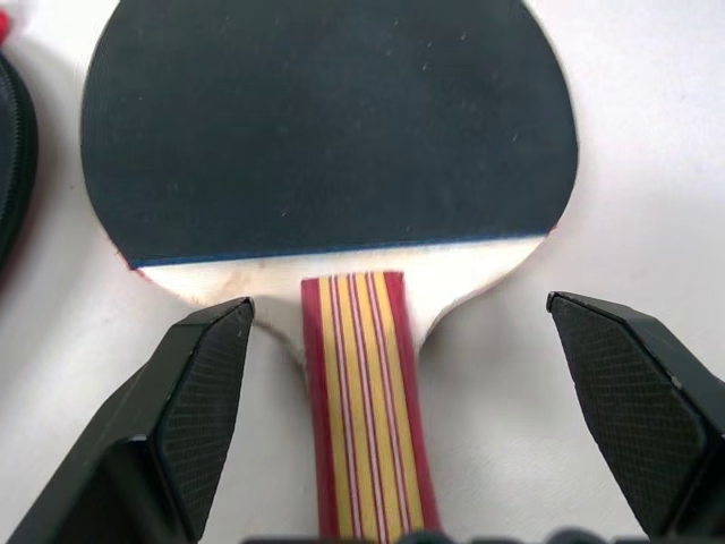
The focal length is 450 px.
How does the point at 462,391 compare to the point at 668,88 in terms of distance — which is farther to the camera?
the point at 668,88

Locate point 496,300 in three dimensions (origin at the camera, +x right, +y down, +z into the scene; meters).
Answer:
(0.045, 0.009, 0.142)

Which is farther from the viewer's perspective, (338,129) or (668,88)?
(668,88)

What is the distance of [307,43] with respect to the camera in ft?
0.482

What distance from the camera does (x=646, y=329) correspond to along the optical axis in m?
0.075

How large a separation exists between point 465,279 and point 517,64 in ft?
0.284

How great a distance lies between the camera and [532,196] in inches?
5.49

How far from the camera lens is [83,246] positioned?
137 mm

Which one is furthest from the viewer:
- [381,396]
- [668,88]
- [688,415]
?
[668,88]

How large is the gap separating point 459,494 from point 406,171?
3.66 inches

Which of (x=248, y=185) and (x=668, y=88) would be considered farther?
(x=668, y=88)

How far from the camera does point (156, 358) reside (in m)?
0.070

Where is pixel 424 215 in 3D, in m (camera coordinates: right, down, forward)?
(0.020, -0.016, 0.132)

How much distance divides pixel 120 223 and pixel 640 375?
0.418 feet

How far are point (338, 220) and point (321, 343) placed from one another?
3.8 centimetres

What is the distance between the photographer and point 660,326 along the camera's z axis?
0.247 feet

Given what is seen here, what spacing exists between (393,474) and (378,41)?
13.5 cm

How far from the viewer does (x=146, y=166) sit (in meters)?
0.129

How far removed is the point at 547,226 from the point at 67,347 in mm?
145

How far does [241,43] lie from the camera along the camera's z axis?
144 mm

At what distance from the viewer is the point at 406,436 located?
102 millimetres

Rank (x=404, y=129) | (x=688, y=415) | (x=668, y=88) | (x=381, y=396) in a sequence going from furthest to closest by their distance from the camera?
(x=668, y=88), (x=404, y=129), (x=381, y=396), (x=688, y=415)

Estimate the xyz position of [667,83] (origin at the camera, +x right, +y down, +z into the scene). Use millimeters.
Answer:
(135, -82, 191)
